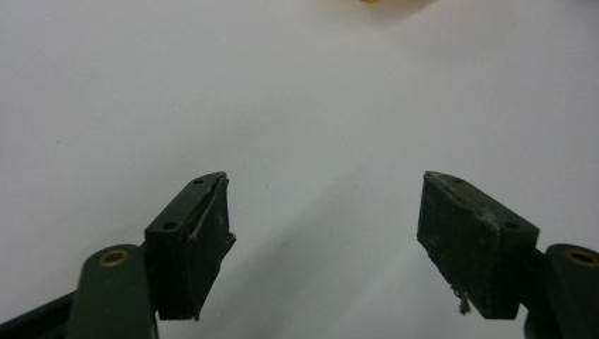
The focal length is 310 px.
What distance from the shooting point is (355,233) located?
5.80 inches

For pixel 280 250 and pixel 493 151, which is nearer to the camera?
pixel 280 250

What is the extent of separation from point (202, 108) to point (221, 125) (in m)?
0.016

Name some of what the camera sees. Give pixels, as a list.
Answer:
- orange bowl [370, 0]

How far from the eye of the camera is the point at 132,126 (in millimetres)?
164

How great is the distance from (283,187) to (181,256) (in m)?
0.092

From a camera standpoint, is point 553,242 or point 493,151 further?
point 493,151

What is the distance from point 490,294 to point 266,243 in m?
0.092

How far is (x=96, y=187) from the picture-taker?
0.477ft

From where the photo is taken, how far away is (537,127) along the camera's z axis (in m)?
0.193

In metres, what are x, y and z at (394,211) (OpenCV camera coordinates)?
(0.048, 0.021, 0.155)

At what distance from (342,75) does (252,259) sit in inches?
5.01

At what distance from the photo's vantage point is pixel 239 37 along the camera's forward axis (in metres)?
0.207

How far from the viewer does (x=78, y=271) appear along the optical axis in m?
0.127

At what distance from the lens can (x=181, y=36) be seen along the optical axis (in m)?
0.202

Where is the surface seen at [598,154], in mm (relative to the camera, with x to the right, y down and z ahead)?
(184, -9, 188)

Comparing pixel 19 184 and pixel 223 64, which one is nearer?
pixel 19 184

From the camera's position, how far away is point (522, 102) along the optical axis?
0.663ft
